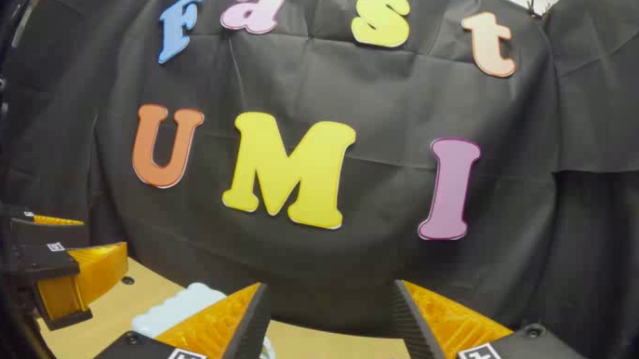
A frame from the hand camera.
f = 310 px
(1) Which is farther out, pixel (x=337, y=71) or pixel (x=154, y=106)?
Solution: pixel (x=154, y=106)
(2) How far from the camera would you say pixel (x=488, y=57) is? Give it in m. Just the number.
Solution: 0.793
(3) Estimate the distance between the camera and pixel (x=542, y=86). Give it in m. Just the number.
Solution: 0.798
(4) Quick check: how far is pixel (x=488, y=57) from pixel (x=351, y=8)? Give it in m. Just the number.
Solution: 0.518
(5) What depth does the camera see pixel (x=351, y=8) at? Give it in m. Just the number.
Solution: 0.858
(6) Length of the straight line joining pixel (x=337, y=71) and pixel (x=154, y=106)? Give it in m. Just the number.
Solution: 0.733
(7) How far from the camera would you say pixel (x=573, y=221) is? Give it in m. Just the number.
Solution: 0.707
(8) Please report the distance between the lens and pixel (x=357, y=245). Give it in m. Just the number.
Solution: 0.783
